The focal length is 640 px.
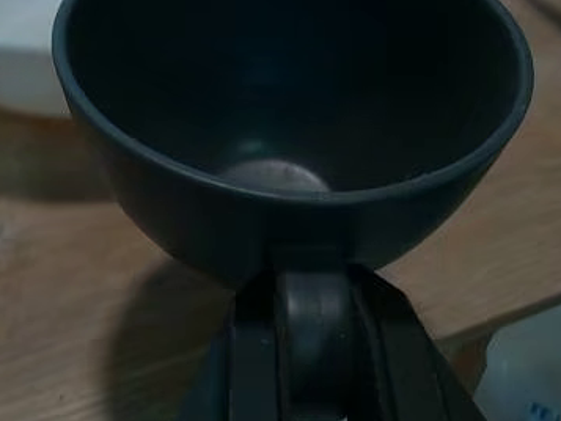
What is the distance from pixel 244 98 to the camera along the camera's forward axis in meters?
0.175

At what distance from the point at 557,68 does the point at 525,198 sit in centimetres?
11.0

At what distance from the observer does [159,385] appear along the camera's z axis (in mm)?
170

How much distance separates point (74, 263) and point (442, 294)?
0.117m

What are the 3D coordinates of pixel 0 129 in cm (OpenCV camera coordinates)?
(-10.6, -3.0, 23.6)

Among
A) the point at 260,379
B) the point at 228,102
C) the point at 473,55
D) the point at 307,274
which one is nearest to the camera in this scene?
the point at 260,379

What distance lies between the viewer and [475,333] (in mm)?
204

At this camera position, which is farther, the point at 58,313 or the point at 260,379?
the point at 58,313

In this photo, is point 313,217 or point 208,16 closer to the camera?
point 313,217

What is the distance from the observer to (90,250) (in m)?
0.202

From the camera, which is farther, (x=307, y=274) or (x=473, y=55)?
(x=473, y=55)

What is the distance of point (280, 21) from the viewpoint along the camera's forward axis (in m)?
0.167

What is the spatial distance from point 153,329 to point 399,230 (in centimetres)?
10.1

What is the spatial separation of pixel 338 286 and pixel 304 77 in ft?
0.306

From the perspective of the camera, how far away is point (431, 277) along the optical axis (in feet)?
0.703

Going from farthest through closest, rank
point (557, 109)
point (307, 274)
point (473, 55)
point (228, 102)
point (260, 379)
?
point (557, 109)
point (228, 102)
point (473, 55)
point (307, 274)
point (260, 379)

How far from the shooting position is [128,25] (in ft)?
0.467

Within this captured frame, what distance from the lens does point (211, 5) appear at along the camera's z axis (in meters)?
0.160

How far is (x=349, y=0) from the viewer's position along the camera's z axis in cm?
16.1

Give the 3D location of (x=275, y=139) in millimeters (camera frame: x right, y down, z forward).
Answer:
(-2, -20, 182)

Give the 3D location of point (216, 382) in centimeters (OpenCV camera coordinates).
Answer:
(-0.8, 2.1, 7.7)

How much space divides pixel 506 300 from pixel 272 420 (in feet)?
0.520

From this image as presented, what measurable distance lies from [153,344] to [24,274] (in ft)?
0.157
